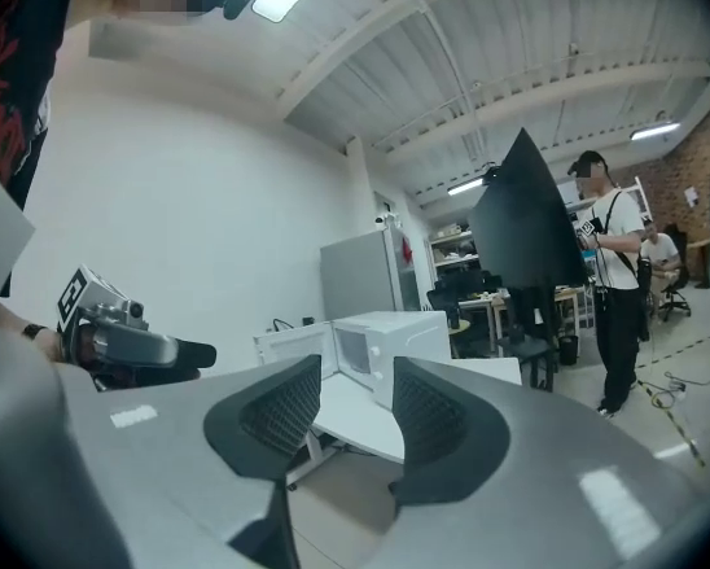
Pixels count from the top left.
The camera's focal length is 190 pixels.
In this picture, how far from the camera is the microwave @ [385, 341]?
0.54 m

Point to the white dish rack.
Not in the image

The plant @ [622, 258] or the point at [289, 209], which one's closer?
No plant in this image

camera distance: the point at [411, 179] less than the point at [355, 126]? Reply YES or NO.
NO

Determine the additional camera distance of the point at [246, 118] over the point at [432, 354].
0.49 m

